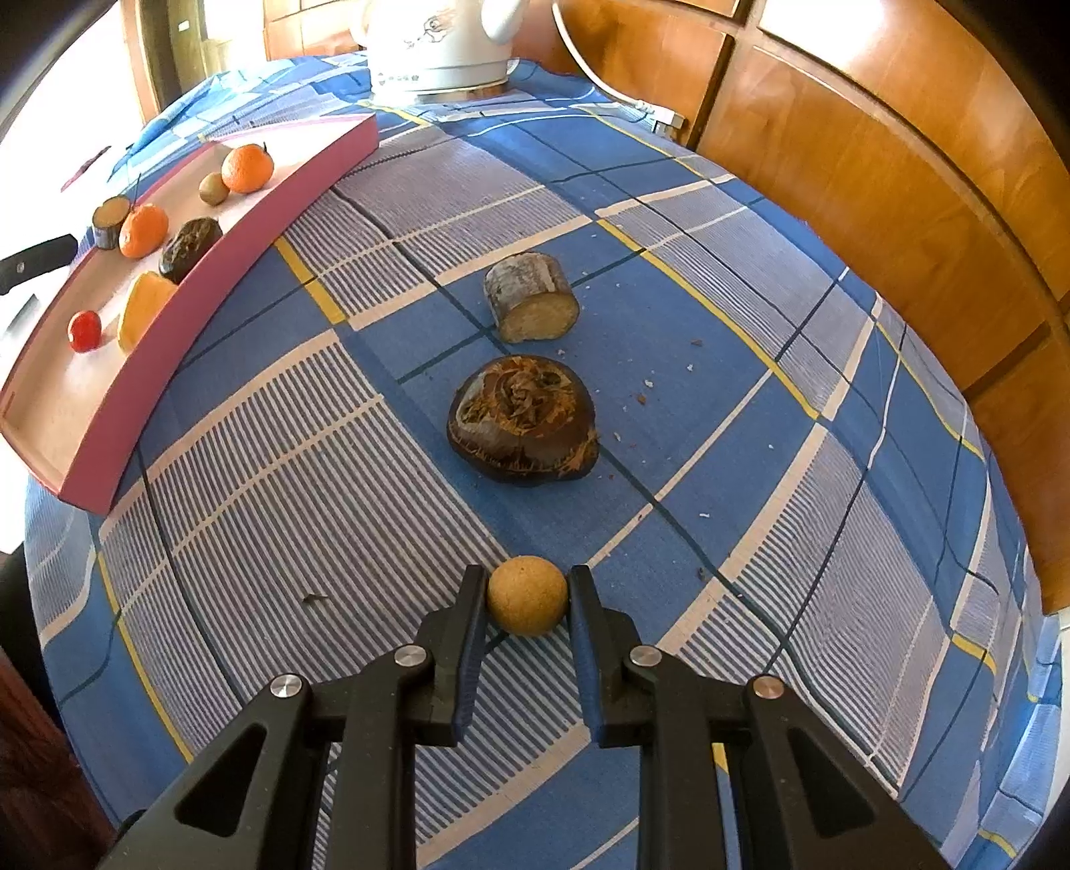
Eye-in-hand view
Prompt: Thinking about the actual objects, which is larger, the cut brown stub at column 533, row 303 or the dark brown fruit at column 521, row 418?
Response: the dark brown fruit

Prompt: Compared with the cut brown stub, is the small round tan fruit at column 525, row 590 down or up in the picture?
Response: down

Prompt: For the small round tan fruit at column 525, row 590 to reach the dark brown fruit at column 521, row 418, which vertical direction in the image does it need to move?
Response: up

